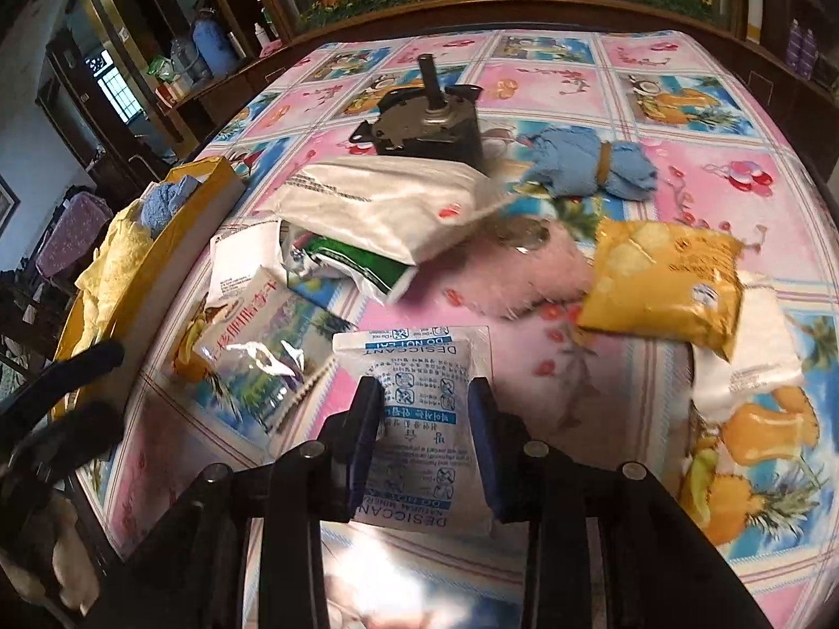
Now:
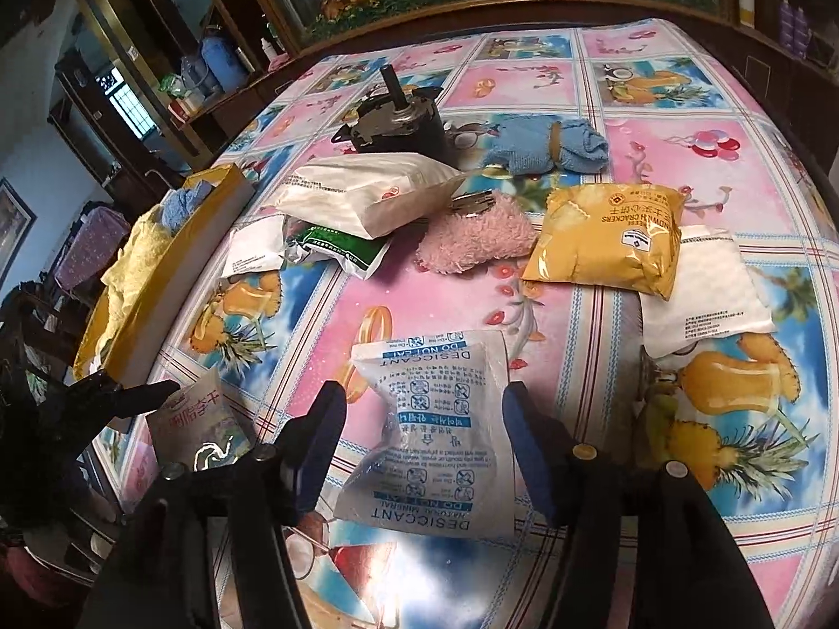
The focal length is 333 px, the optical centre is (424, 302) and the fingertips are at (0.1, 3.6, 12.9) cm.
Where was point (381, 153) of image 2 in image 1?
[412, 157]
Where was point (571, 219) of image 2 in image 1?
[634, 263]
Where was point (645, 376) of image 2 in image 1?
[693, 431]
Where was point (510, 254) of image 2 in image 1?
[564, 298]
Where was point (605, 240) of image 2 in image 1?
[674, 293]
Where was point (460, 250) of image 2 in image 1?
[514, 293]
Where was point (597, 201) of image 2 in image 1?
[662, 245]
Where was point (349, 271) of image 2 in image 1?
[368, 293]
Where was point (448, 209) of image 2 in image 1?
[494, 237]
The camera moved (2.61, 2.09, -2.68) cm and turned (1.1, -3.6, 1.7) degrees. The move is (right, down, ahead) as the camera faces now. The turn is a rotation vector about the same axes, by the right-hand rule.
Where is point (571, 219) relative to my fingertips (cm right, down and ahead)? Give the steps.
Same point in image 1: (634, 263)
Lens distortion: too large to triangulate
Depth by eye ≈ 13.8 cm
Right of the camera ≈ 6.7 cm
Down from the camera ≈ -3.8 cm
From the fingertips = (right, down, depth) − fingertips = (6.7, -3.8, 13.8) − (0.1, 3.6, 12.9) = (6.6, -7.4, 0.9) cm
Between the fingers? no
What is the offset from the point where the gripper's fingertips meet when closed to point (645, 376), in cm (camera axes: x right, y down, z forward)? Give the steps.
Same point in image 1: (693, 431)
Lens distortion: too large to triangulate
Depth by eye ≈ 11.4 cm
Right of the camera ≈ 9.2 cm
Down from the camera ≈ 3.1 cm
From the fingertips = (right, down, depth) − fingertips = (9.2, 3.1, 11.4) − (0.1, 3.6, 12.9) = (9.1, -0.5, -1.5) cm
Between the fingers? no
